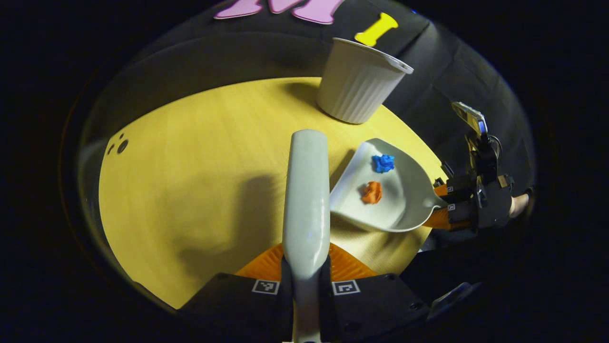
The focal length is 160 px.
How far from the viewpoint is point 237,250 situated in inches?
7.36

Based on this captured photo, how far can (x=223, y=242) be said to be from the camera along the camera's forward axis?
0.615 feet

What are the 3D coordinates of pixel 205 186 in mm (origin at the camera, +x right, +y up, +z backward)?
(-168, -23, -220)

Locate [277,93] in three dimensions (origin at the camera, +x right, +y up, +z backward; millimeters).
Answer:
(-78, 269, -379)

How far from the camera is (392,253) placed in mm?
231

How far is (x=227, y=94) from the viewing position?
1.127ft

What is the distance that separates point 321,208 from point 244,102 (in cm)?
36.9

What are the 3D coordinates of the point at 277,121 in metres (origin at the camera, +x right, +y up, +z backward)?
(-0.060, 0.136, -0.318)

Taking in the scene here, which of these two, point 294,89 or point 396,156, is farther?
point 294,89

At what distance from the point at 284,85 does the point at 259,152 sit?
313mm

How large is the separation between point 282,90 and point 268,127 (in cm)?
19.9

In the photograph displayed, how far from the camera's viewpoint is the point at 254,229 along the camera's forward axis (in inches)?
8.22

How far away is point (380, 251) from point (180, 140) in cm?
48.9

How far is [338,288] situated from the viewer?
6.1 cm

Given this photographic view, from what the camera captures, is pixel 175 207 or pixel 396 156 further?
pixel 396 156

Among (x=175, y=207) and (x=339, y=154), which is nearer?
(x=175, y=207)

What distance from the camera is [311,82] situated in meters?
0.464

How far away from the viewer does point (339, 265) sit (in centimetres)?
9.4

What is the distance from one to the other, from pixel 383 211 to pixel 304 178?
22.6cm

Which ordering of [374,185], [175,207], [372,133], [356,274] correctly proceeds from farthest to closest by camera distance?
[372,133] → [374,185] → [175,207] → [356,274]

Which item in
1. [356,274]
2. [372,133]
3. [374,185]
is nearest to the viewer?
[356,274]

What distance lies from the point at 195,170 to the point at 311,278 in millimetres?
266

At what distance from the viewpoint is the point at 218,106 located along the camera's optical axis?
0.313m
